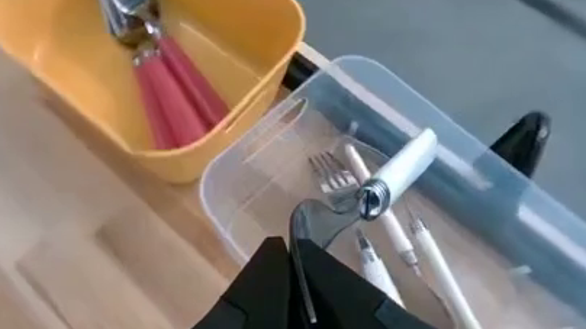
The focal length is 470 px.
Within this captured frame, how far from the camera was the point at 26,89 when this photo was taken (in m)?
0.35

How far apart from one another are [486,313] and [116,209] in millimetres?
252

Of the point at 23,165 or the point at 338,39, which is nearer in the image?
the point at 23,165

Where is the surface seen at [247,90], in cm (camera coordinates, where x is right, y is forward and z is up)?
(-3.6, 36.1, 5.6)

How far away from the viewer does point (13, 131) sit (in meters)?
0.33

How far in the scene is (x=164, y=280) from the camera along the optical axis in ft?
0.99

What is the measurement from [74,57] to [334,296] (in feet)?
1.17

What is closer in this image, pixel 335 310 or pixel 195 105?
pixel 335 310

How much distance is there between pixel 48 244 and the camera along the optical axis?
301 mm

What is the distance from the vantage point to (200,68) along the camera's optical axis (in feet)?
1.20

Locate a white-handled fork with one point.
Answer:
(393,176)

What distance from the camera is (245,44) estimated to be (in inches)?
14.35

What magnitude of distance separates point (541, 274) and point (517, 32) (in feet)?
4.88

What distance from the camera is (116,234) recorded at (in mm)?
309

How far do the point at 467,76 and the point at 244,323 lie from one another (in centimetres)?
155.8

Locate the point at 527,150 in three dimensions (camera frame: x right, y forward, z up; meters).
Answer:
(0.158, 0.334, 0.010)

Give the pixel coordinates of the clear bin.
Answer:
(560,248)

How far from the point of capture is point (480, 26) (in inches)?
62.55

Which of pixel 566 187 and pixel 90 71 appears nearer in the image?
pixel 90 71
